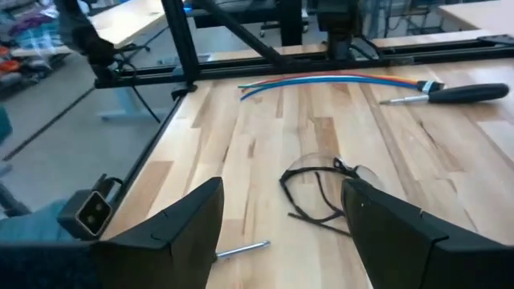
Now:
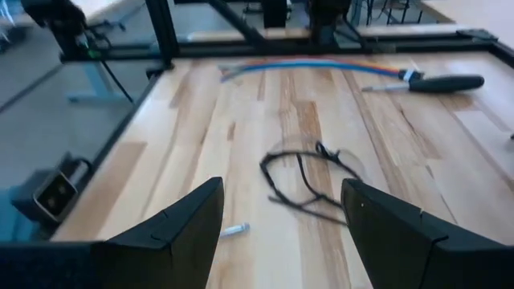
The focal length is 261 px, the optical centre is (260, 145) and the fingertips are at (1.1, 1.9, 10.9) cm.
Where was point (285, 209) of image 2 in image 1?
[306, 225]
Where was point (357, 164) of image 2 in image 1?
[376, 178]
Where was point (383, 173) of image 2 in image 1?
[402, 188]
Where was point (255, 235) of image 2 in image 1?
[276, 251]
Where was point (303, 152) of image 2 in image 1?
[322, 169]
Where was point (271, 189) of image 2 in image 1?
[291, 205]
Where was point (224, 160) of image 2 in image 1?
[245, 177]
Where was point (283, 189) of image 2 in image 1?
[302, 205]
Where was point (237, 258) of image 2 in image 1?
[258, 275]
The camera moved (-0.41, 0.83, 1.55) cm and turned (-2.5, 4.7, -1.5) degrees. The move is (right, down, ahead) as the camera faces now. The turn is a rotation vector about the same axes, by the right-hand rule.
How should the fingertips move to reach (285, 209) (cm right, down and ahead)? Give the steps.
Match in image 1: (306, 225)
Lens distortion: small
With the camera's turn undone = (306, 225) rotated by (2.5, -4.7, 1.5) degrees = (282, 213)
Parallax in y = 213 - 209 = 4 px, too small to triangulate
Estimated depth ~ 30.0 cm
Right of the camera = (x - centre x) * depth / focal length = (285 - 260) * 30.0 / 261 = 2.9 cm
Down from the camera = (y - centre y) * depth / focal length = (209 - 145) * 30.0 / 261 = 7.4 cm
Offset = (right, down, depth) - fingertips = (2.9, 7.4, 30.0) - (1.1, 1.9, 10.9) = (1.8, 5.5, 19.1) cm
Between the fingers? no
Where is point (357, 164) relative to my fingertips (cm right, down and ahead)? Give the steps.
Match in image 1: (376, 178)
Lens distortion: small
With the camera's turn undone = (376, 178) rotated by (2.5, -4.7, 1.5) degrees = (350, 168)
Parallax in x = 350 - 357 = -7 px, too small to triangulate
Estimated depth ~ 34.7 cm
Right of the camera = (x - centre x) * depth / focal length = (357 - 260) * 34.7 / 261 = 12.9 cm
Down from the camera = (y - centre y) * depth / focal length = (164 - 145) * 34.7 / 261 = 2.5 cm
Offset = (right, down, depth) - fingertips = (12.9, 2.5, 34.7) - (1.1, 1.9, 10.9) = (11.8, 0.6, 23.8) cm
Between the fingers? no
